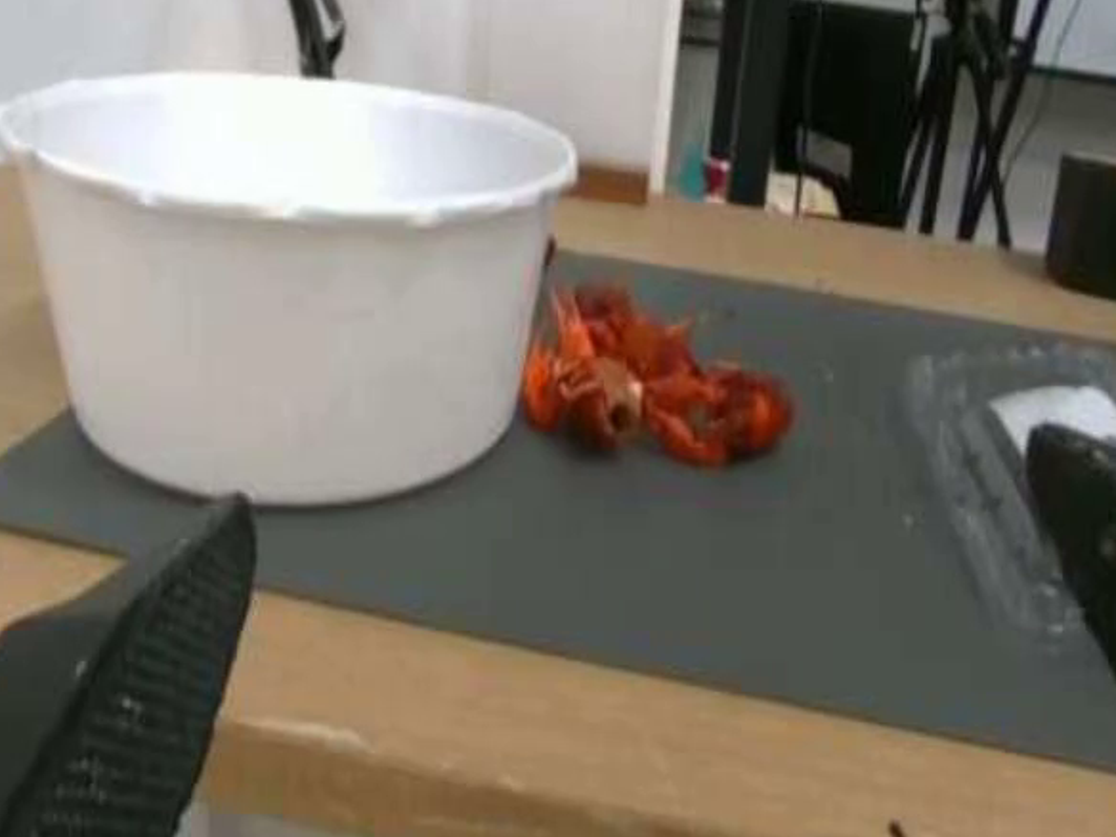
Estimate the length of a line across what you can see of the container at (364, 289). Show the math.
Physical size ≈ 17.6 cm
Edge pixels: (46, 289), (537, 289)
Size in the image = 537 - 46 = 491 px
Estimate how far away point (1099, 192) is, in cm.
69.1
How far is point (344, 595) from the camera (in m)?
0.298
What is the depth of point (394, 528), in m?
0.332
